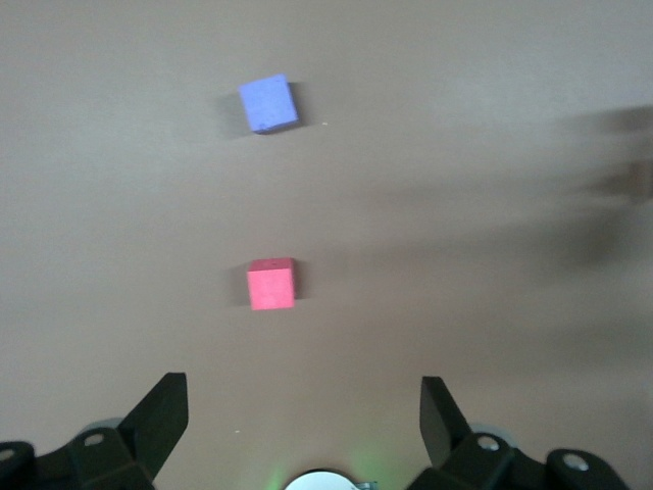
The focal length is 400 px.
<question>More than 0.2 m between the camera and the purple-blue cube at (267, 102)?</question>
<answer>Yep.</answer>
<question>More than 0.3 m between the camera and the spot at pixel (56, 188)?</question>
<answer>Yep.</answer>
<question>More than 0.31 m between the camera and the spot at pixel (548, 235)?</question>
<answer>Yep.</answer>
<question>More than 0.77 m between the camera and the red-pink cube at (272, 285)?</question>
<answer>Nope.</answer>
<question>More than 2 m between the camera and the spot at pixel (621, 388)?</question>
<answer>Nope.</answer>
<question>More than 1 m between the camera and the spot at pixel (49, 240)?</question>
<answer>Nope.</answer>
